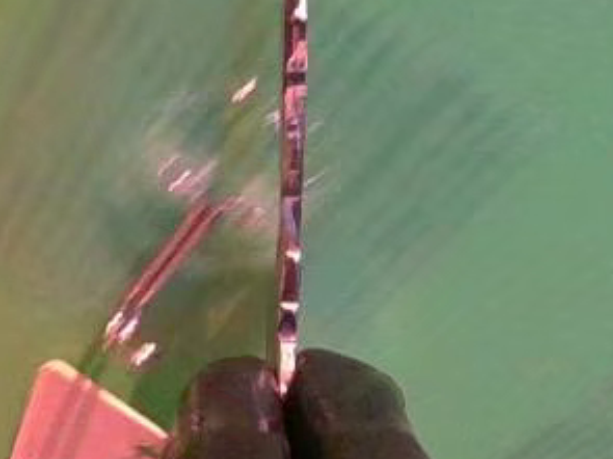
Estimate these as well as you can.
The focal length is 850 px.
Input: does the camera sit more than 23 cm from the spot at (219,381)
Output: No
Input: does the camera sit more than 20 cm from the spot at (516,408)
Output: No
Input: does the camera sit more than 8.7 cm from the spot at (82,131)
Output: Yes
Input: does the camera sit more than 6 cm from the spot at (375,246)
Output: Yes
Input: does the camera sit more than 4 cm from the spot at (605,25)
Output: Yes
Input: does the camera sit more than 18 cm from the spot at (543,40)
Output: No
